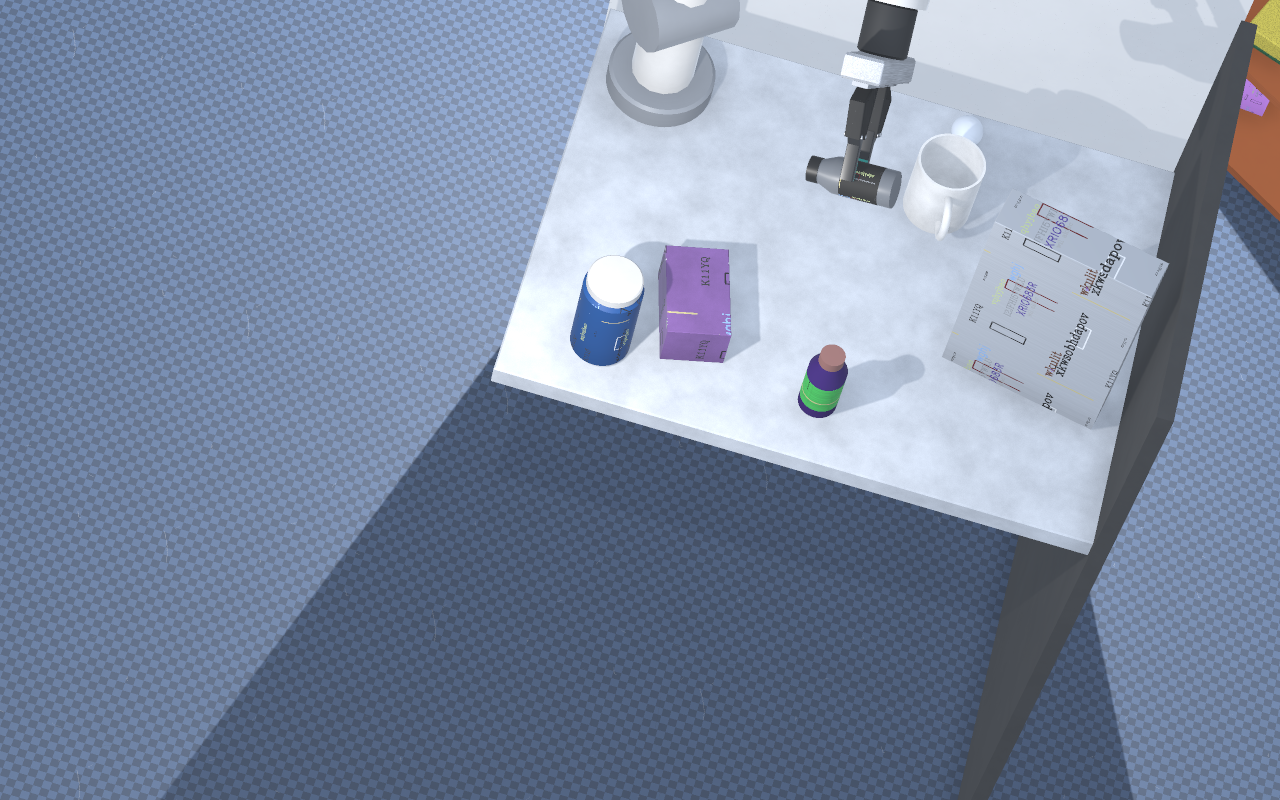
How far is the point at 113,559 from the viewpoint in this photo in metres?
5.597

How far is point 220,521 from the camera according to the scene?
5652mm

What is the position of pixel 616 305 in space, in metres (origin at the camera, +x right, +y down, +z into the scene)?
(-0.027, -0.109, 4.763)

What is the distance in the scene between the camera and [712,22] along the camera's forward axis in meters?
4.933

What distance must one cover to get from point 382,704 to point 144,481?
0.464 m

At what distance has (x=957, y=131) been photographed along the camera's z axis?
16.713 ft

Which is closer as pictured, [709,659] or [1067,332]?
[1067,332]

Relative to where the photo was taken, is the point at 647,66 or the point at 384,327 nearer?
the point at 647,66

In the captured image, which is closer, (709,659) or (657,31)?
(657,31)

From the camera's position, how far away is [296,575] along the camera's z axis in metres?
5.625

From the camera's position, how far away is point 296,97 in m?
6.037

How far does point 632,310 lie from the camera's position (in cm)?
478.1

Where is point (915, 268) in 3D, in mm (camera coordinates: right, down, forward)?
(335, -160, 5015)

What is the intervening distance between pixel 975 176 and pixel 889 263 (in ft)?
0.496

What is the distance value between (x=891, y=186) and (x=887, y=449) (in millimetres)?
386

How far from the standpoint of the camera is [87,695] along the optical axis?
5.485 m

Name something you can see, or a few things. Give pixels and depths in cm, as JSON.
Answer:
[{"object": "ball", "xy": [968, 128], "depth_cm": 508.9}, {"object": "bottle", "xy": [864, 182], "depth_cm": 463.6}]

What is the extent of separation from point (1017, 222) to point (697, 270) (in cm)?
40.9
